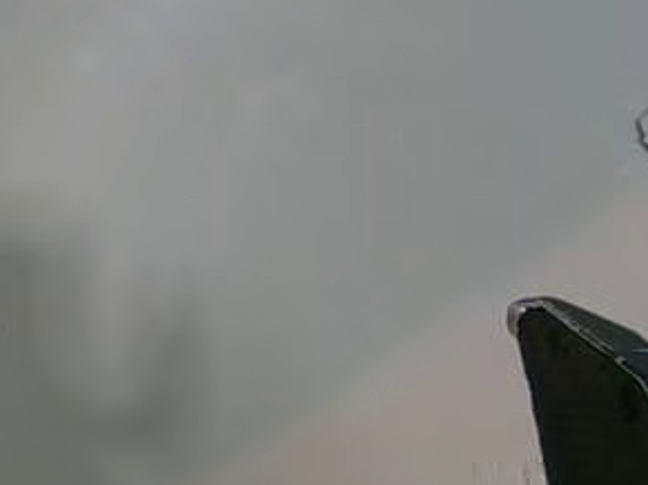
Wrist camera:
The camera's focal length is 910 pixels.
closer one? pixel (145, 272) / pixel (540, 390)
That would be pixel (540, 390).

Please report the distance between the lens and pixel (580, 461). Measure in centimetres.
Depth: 10.3 cm.

Can you tell if pixel (564, 406) is more than 20 cm away from the camera? True or false?
false

Pixel (564, 406) is how far from pixel (145, 272) (centimetres)?
My estimate is 26.2 cm.

What's the straight distance from pixel (580, 461) over to pixel (540, 390) (centimetres)?
I'd say 1.2 cm.

